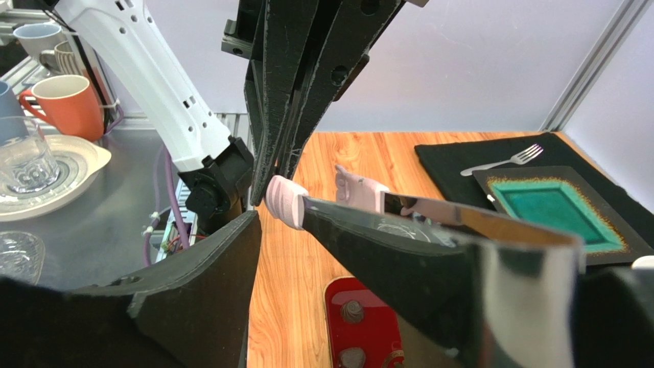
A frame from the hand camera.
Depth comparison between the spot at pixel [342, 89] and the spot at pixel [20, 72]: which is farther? spot at pixel [20, 72]
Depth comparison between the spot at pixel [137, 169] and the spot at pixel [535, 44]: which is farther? spot at pixel [535, 44]
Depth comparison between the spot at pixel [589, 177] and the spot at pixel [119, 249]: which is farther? spot at pixel [589, 177]
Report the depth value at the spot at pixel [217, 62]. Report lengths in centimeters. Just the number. 64.3
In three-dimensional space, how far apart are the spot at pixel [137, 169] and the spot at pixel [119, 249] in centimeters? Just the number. 17.0
